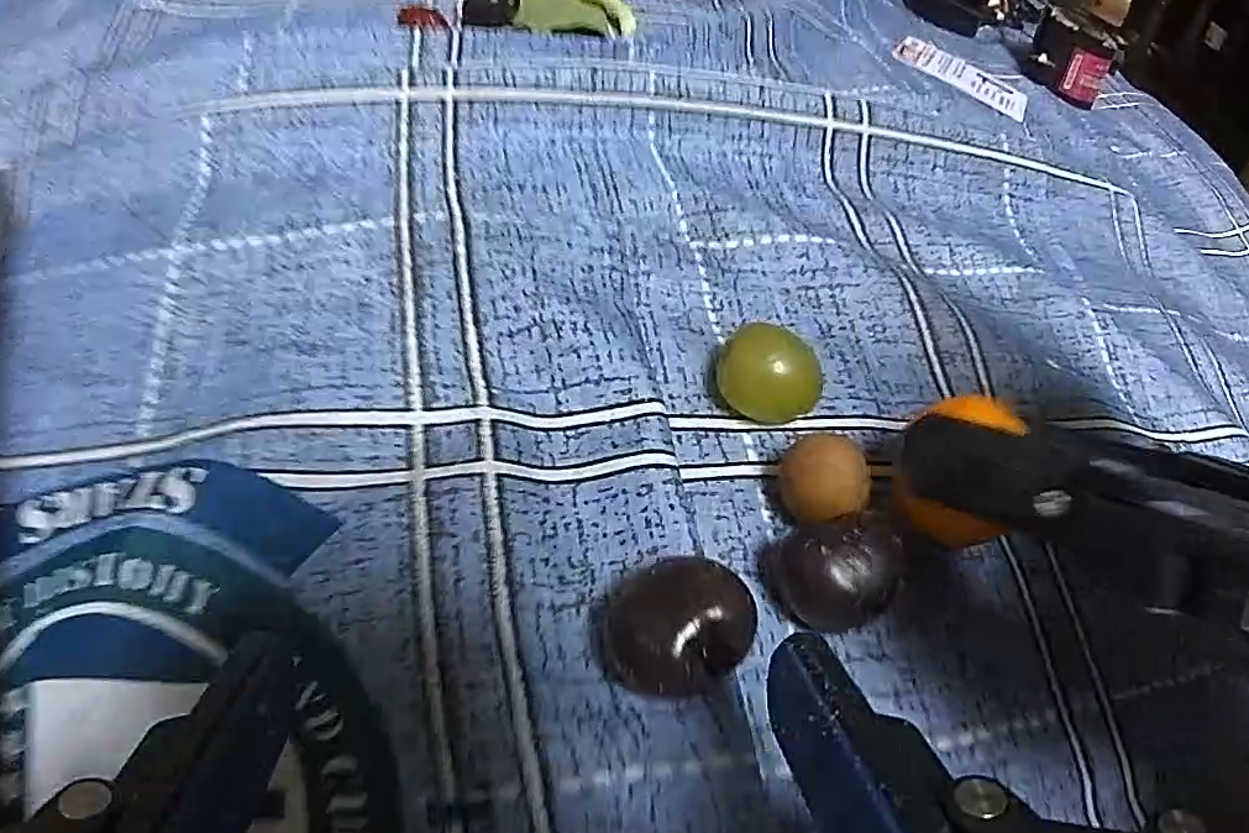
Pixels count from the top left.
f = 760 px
I'm wondering how far the dark round fruit at [676, 623] is from the green fruit at [766, 372]. Tell me briefly. Somewhere around 71 mm.
For a 49 mm opening, is the dark round fruit at [676, 623] narrow enough? yes
Figure out whether the green fruit at [766, 372] or the dark round fruit at [676, 623] is nearer the camera. Tell me briefly. Closer: the dark round fruit
